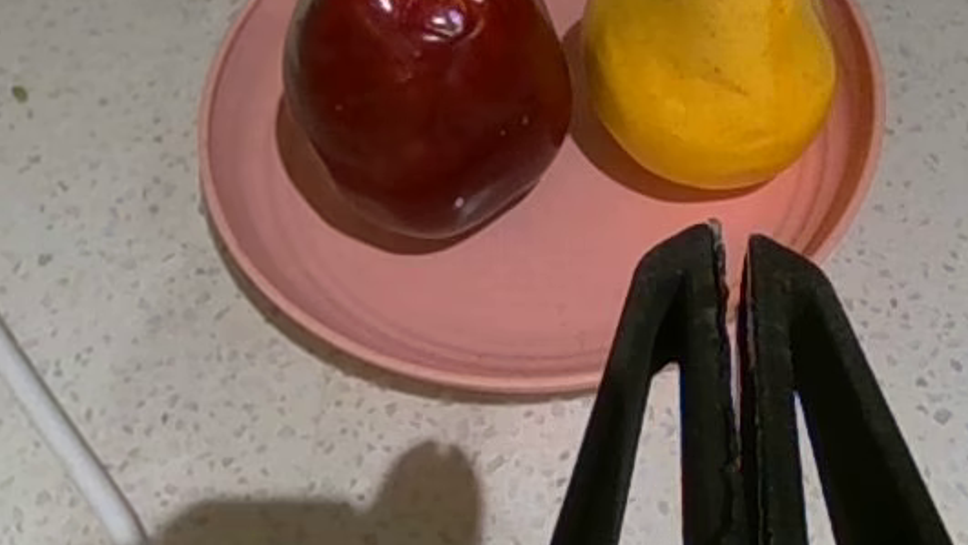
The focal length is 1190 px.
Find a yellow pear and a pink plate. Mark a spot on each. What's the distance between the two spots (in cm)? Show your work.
Yellow pear: pixel (708, 50), depth: about 31.3 cm
Pink plate: pixel (480, 314), depth: about 33.0 cm
Gap across the image: about 9.3 cm
Depth gap = 33.0 - 31.3 = 1.7 cm
Total distance = sqrt(gap across the image^2 + depth gap^2) = sqrt(9.3^2 + 1.7^2) = 9.5 cm
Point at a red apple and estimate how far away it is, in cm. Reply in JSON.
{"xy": [423, 59], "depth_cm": 28.0}
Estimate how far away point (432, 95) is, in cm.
28.3
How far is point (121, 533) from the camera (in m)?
0.302
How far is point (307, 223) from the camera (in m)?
0.341
